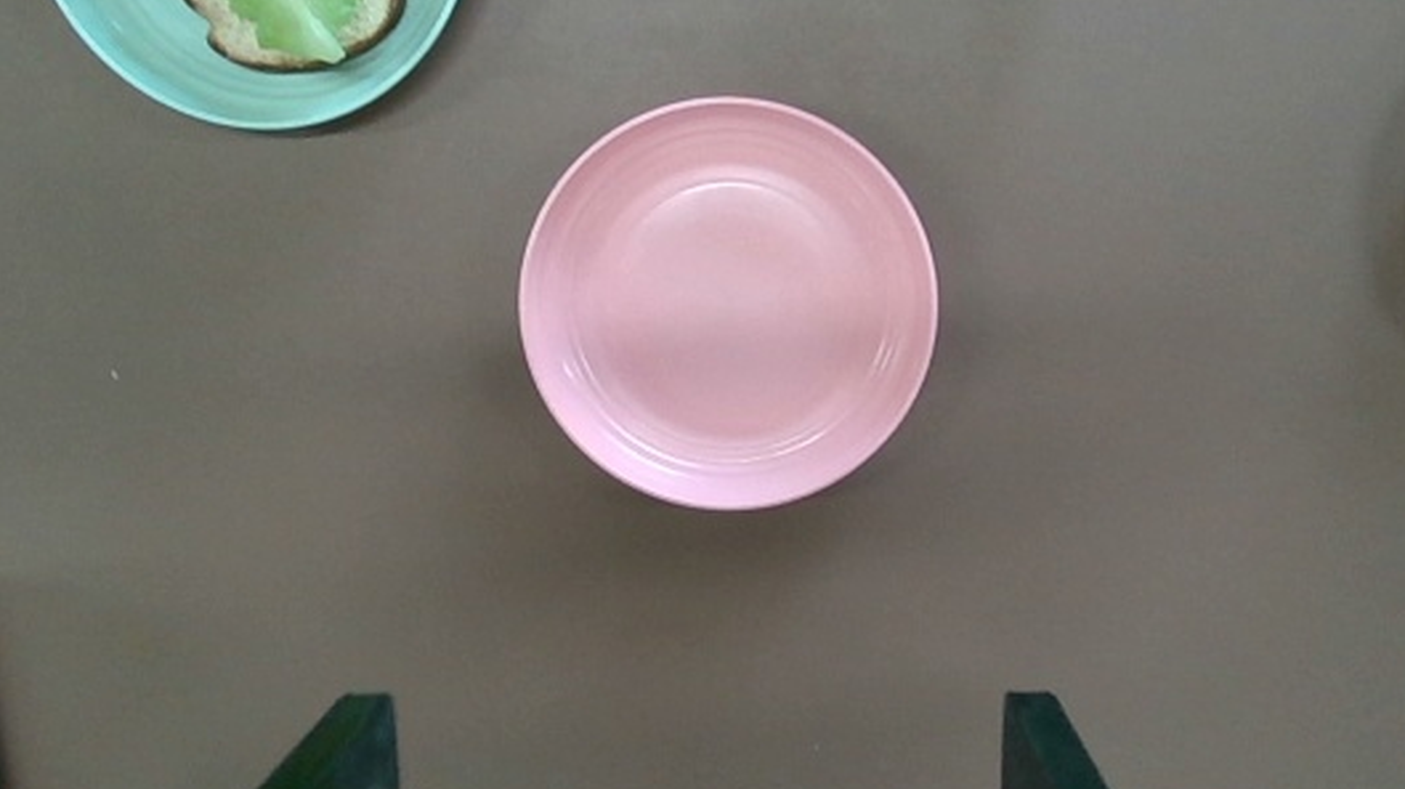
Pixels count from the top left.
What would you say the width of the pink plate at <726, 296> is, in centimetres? Around 19.7 cm
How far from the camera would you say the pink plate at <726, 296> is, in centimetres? Around 50.9 cm
